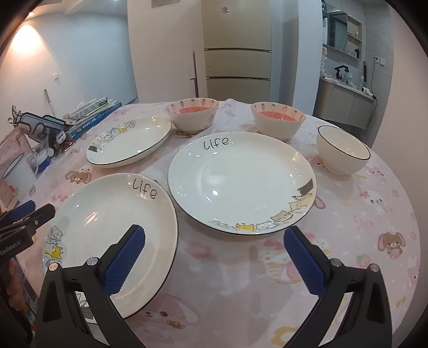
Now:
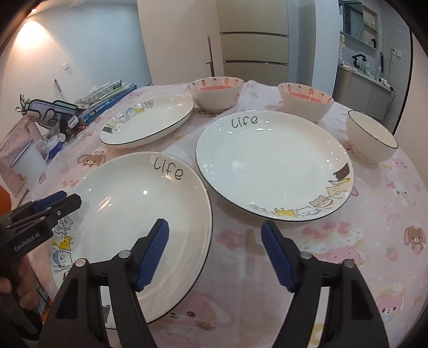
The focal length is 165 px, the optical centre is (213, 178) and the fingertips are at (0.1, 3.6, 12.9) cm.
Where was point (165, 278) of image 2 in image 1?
[139, 282]
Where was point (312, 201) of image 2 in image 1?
[274, 216]
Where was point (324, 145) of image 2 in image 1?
[291, 162]
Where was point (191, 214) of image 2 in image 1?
[162, 229]
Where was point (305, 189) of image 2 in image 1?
[269, 205]
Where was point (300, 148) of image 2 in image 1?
[268, 166]
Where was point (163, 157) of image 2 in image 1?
[140, 178]
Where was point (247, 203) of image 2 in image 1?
[210, 219]
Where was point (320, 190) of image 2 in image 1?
[283, 205]
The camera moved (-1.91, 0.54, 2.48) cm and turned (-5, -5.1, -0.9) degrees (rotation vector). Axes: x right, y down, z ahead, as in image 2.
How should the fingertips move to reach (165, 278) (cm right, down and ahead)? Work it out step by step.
Match in image 1: (139, 282)
Lens distortion: too large to triangulate
Depth by eye ≈ 11.6 cm
Right of the camera ≈ -4.0 cm
Down from the camera ≈ 8.4 cm
From the fingertips = (right, down, depth) - fingertips = (-4.0, 8.4, 11.6) - (0.1, 3.6, 12.9) = (-4.1, 4.8, -1.3) cm
Is that point where the fingertips would close? no
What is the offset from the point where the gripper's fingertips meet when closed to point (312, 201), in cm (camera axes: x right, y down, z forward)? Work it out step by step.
Match in image 1: (274, 216)
Lens distortion: too large to triangulate
Depth by eye ≈ 15.2 cm
Right of the camera ≈ 10.7 cm
Down from the camera ≈ 2.5 cm
From the fingertips = (right, down, depth) - fingertips = (10.7, 2.5, 15.2) - (0.1, 3.6, 12.9) = (10.6, -1.1, 2.3) cm
Is that point where the fingertips would close? no
